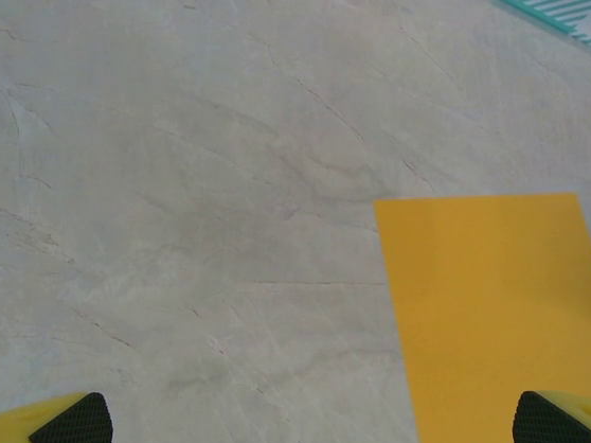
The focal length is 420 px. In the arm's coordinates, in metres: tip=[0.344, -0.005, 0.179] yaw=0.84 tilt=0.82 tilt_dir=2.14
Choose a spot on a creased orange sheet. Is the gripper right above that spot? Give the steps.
Creased orange sheet: at (505, 313)
Going straight down, the gripper lands at: (233, 404)
Error right in the picture ≈ 0.193 m
Error up in the picture ≈ 0.060 m
Picture right, in the arm's axes = (cos(yaw), sin(yaw)) = (cos(0.84), sin(0.84)) = (0.667, 0.745)
Picture up, in the arm's axes = (-sin(yaw), cos(yaw)) = (-0.745, 0.667)
Move = error right × picture right + error up × picture up = 0.193 × (0.667, 0.745) + 0.060 × (-0.745, 0.667) = (0.084, 0.184) m
Target = tip + move = (0.344, -0.005) + (0.084, 0.184) = (0.428, 0.179) m
Distance to move = √(0.084² + 0.184²) = 0.202 m
Lined up (within 0.02 m)? 0.202 ≥ 0.02, so no
